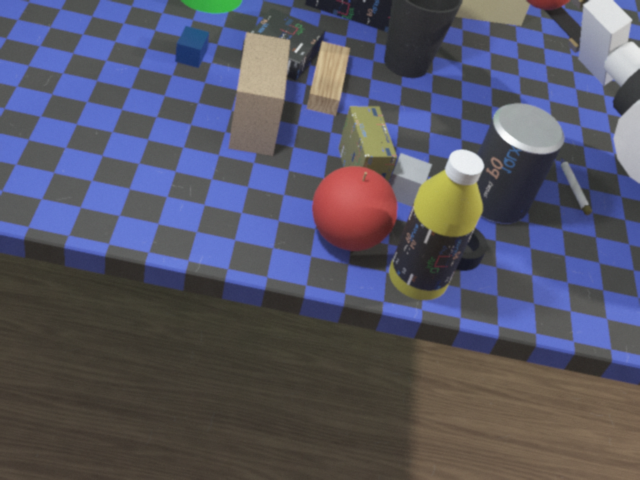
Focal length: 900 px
Which is closest to the camera between the bottle near (438,229) and pixel (488,197)?
The closer one is the bottle near (438,229).

At what distance from the camera does the pen near (575,187) appear?
Roughly 1.012 m.

Which is nearer to us in this shot, pixel (314,18) or pixel (617,105)?
Pixel (617,105) is nearer the lens.

Compare the box near (367,141) with pixel (474,10): which one is closer to the camera?
The box near (367,141) is closer.

